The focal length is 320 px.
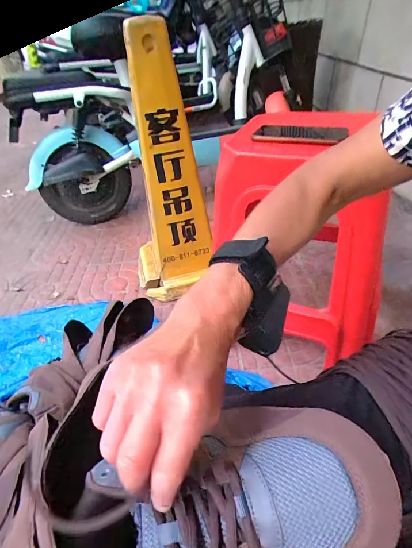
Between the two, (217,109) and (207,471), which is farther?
(217,109)

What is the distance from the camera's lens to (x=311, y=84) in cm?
174.6

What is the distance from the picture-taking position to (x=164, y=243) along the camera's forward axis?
92.8cm

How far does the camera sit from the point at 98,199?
1275mm

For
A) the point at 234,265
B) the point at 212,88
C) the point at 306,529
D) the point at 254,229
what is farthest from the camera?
the point at 212,88

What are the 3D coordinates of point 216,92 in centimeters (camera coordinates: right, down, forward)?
(6.7, -120.6, 213.0)

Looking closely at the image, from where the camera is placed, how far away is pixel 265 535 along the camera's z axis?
0.180 meters

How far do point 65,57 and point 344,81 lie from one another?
1538 mm

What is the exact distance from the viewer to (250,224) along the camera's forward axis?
297 mm

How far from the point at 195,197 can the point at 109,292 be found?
0.416 m

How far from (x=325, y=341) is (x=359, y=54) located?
74.41 inches

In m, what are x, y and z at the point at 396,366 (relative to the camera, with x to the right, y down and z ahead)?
(0.185, 0.090, 0.313)

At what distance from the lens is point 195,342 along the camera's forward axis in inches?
8.22

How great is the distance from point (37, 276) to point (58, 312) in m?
0.243

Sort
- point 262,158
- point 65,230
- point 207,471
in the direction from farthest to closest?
1. point 65,230
2. point 262,158
3. point 207,471

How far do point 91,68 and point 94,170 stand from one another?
70.2 centimetres

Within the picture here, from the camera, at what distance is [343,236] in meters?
0.572

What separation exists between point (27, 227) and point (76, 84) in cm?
58.6

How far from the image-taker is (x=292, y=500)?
18.4 cm

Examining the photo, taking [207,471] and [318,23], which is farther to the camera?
[318,23]

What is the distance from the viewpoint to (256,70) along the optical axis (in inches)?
60.16

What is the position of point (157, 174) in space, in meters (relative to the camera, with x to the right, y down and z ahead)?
(-0.124, -0.253, 0.820)

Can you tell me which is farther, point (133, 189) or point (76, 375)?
point (133, 189)
